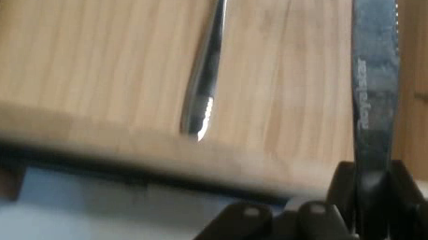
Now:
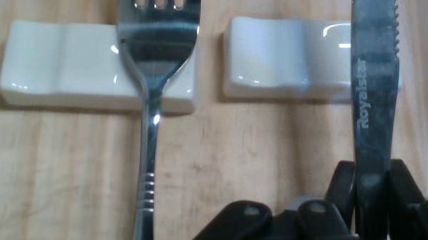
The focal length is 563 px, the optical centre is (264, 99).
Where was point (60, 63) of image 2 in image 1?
out of view
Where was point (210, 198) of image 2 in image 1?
out of view
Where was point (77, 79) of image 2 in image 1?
out of view
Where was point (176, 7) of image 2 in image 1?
out of view
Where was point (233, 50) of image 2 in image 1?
out of view
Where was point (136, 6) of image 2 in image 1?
out of view
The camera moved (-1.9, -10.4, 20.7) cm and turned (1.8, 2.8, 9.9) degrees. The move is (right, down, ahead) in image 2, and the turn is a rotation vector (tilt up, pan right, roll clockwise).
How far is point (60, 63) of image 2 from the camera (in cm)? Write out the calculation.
In image 1: out of view, so can't triangulate
Estimated depth ≈ 22.3 cm
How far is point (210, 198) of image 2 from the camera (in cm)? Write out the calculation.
In image 1: out of view, so can't triangulate
Estimated depth ≈ 23.1 cm
